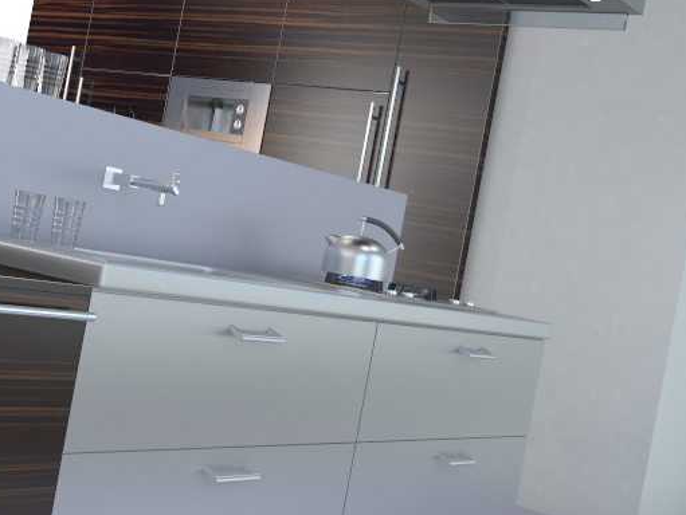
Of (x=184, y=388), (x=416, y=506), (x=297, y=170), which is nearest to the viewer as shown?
(x=184, y=388)

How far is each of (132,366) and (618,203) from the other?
335 cm

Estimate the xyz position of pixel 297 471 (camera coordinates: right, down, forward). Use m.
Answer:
(-0.12, 0.58, 3.22)

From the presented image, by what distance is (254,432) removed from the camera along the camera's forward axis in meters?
3.04

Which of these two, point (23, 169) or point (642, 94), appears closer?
point (23, 169)

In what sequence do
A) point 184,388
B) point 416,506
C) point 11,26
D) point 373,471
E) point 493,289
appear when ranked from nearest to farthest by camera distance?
point 184,388 < point 373,471 < point 416,506 < point 493,289 < point 11,26

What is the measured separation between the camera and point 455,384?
384 cm

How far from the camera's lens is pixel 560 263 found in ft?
18.5

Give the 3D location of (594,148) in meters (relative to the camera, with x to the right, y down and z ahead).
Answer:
(1.18, -0.51, 5.59)

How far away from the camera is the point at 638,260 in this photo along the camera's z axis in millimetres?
5402

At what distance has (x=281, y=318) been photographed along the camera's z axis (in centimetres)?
306

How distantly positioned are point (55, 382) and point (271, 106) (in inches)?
171

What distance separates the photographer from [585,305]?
553 cm

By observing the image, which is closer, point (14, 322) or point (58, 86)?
point (14, 322)

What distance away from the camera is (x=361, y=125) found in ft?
20.7

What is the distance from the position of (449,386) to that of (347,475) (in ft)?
1.82

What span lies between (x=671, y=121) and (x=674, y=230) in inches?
19.6

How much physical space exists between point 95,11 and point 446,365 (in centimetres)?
469

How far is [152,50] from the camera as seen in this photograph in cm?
728

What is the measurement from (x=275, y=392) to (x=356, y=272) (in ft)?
2.64

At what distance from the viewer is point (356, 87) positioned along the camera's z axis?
6354 mm

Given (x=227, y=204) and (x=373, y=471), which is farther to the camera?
(x=227, y=204)

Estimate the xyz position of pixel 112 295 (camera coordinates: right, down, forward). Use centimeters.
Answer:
(-50, 8, 258)
